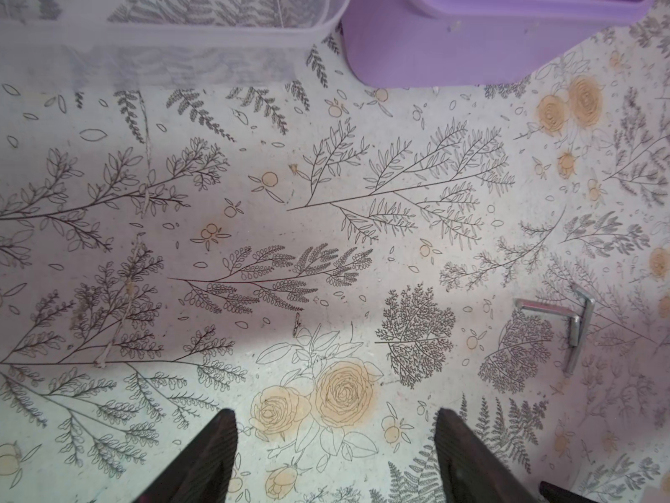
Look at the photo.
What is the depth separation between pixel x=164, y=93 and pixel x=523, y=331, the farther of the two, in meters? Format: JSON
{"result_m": 0.064}
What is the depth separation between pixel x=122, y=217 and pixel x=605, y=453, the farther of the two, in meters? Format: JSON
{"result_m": 0.096}
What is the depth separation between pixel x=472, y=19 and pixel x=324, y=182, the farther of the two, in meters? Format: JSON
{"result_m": 0.050}
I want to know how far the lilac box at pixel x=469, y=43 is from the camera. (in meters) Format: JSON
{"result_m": 0.143}
